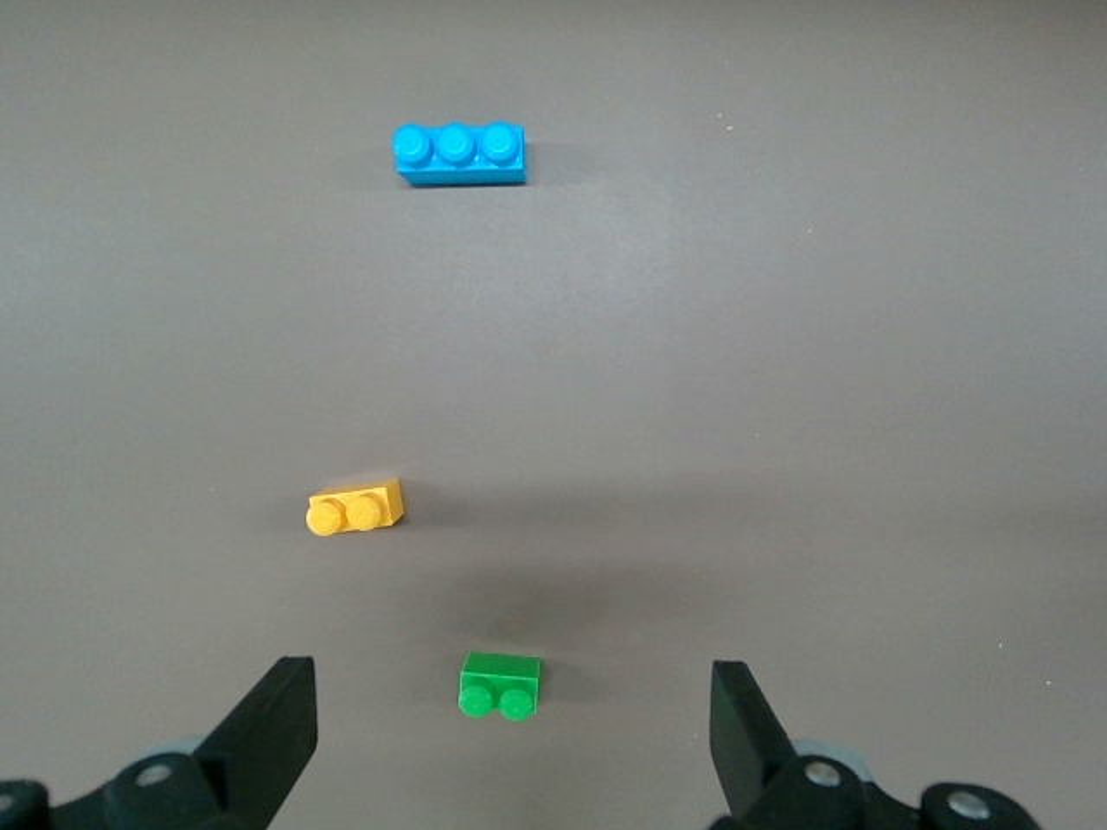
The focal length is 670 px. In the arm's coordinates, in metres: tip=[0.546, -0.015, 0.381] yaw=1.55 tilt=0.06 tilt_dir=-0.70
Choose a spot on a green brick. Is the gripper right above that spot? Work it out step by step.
Green brick: at (497, 682)
Spot straight below the gripper: (563, 436)
Gap right in the picture ~ -0.055 m
Gap up in the picture ~ -0.190 m
Picture right, in the arm's axes = (cos(yaw), sin(yaw)) = (cos(1.55), sin(1.55)) = (0.021, 1.000)
Picture up, in the arm's axes = (-sin(yaw), cos(yaw)) = (-1.000, 0.021)
Move = gap right * picture right + gap up * picture up = -0.055 * (0.021, 1.000) + (-0.190) * (-1.000, 0.021) = (0.189, -0.059) m
New position = tip + move = (0.546, -0.015) + (0.189, -0.059) = (0.735, -0.074) m
Length of the move = sqrt(0.189**2 + (-0.059)**2) = 0.198 m
Lined up (within 0.02 m)? 0.198 >= 0.02, so no
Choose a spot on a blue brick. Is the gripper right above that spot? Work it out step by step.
Blue brick: at (455, 154)
Spot straight below the gripper: (563, 436)
Gap right in the picture ~ -0.073 m
Gap up in the picture ~ 0.215 m
Picture right, in the arm's axes = (cos(yaw), sin(yaw)) = (cos(1.55), sin(1.55)) = (0.021, 1.000)
Picture up, in the arm's axes = (-sin(yaw), cos(yaw)) = (-1.000, 0.021)
Move = gap right * picture right + gap up * picture up = -0.073 * (0.021, 1.000) + 0.215 * (-1.000, 0.021) = (-0.217, -0.068) m
New position = tip + move = (0.546, -0.015) + (-0.217, -0.068) = (0.329, -0.083) m
Length of the move = sqrt((-0.217)**2 + (-0.068)**2) = 0.227 m
Lined up (within 0.02 m)? 0.227 >= 0.02, so no
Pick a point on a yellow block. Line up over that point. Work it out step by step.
Yellow block: at (367, 505)
Spot straight below the gripper: (563, 436)
Gap right in the picture ~ -0.149 m
Gap up in the picture ~ -0.044 m
Picture right, in the arm's axes = (cos(yaw), sin(yaw)) = (cos(1.55), sin(1.55)) = (0.021, 1.000)
Picture up, in the arm's axes = (-sin(yaw), cos(yaw)) = (-1.000, 0.021)
Move = gap right * picture right + gap up * picture up = -0.149 * (0.021, 1.000) + (-0.044) * (-1.000, 0.021) = (0.041, -0.150) m
New position = tip + move = (0.546, -0.015) + (0.041, -0.150) = (0.587, -0.165) m
Length of the move = sqrt(0.041**2 + (-0.150)**2) = 0.156 m
Lined up to begin with (within 0.02 m)? 0.156 >= 0.02, so no
